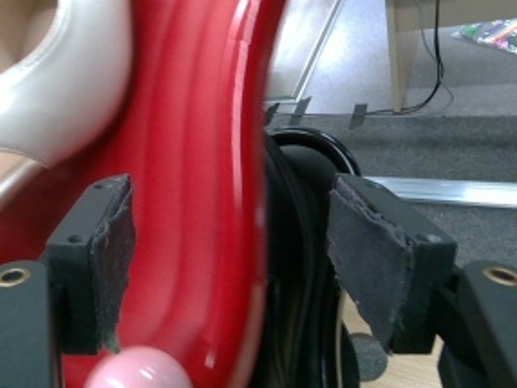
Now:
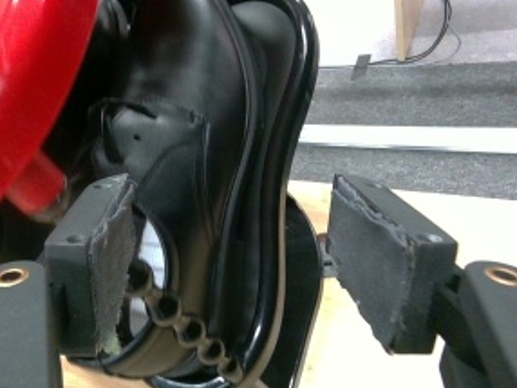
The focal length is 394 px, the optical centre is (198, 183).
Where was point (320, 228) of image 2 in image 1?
[354, 329]
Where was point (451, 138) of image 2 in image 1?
[449, 190]
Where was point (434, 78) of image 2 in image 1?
[429, 130]
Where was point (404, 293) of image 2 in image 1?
on the gripper
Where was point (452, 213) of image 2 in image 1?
hidden
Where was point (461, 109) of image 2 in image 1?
[457, 161]
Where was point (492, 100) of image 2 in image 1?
[486, 153]
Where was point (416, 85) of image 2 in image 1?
[412, 136]
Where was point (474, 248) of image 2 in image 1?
hidden
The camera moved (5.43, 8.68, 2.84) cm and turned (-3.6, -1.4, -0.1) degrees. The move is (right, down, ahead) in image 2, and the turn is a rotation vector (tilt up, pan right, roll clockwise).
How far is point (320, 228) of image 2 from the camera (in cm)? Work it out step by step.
In image 1: (354, 329)
Lens distortion: small
Corrected for the turn = (354, 329) rotated by (3.6, 1.4, 0.1) degrees = (362, 303)
Parallax in y = 303 - 228 = 75 px
Pixels from centre = 303 - 183 = 120 px
Depth = (focal length * move down - pixels from centre * move ahead) / parallax = (394 * 8.68 - 120 * 2.84) / 75 = (3419.92 - 340.8) / 75 = 3079.12 / 75 = 41.1 cm
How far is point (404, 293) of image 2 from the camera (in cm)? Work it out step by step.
In image 1: it moves with the camera, so can't triangulate
Estimated depth ≈ 7.2 cm
